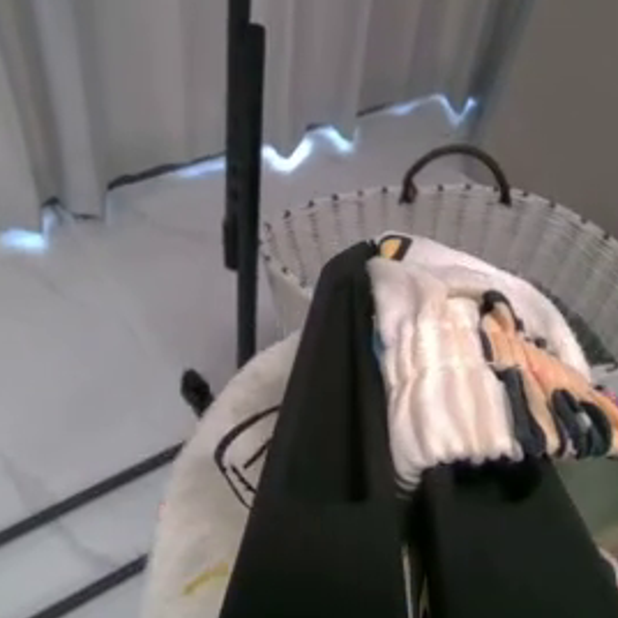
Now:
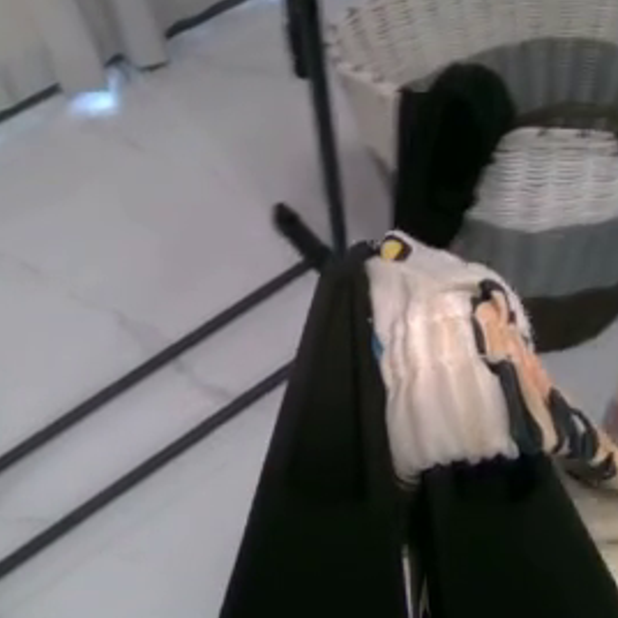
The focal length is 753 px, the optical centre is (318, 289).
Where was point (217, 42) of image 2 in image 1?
[155, 202]
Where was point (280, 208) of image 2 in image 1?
[190, 376]
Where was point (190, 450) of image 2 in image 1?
out of view
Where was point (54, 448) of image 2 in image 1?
out of view
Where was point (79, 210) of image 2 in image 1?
out of view
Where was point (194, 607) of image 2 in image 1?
out of view
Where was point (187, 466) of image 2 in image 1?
out of view
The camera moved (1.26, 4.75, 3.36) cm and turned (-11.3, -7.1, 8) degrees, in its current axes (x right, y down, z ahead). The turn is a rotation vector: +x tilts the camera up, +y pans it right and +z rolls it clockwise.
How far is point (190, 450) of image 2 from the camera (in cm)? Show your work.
In image 1: out of view, so can't triangulate
Estimated depth ≈ 107.3 cm
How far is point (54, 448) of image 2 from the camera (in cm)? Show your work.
In image 1: out of view, so can't triangulate
Estimated depth ≈ 109.7 cm
